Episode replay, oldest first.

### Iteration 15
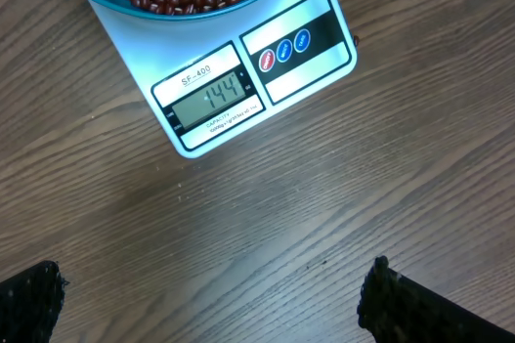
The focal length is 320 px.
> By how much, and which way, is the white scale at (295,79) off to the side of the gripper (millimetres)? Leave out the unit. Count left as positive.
-57
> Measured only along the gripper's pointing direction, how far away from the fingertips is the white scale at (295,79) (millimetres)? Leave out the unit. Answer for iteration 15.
170

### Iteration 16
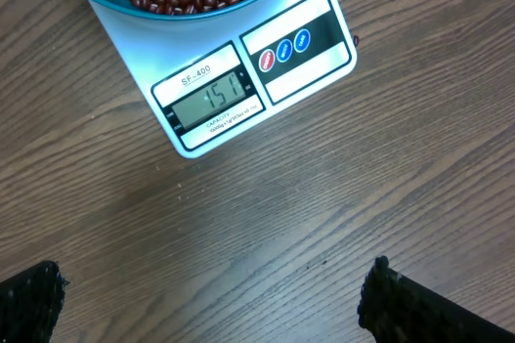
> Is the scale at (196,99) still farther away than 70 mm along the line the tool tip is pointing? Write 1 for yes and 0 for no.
1
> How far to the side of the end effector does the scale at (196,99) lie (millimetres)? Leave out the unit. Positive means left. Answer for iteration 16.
16
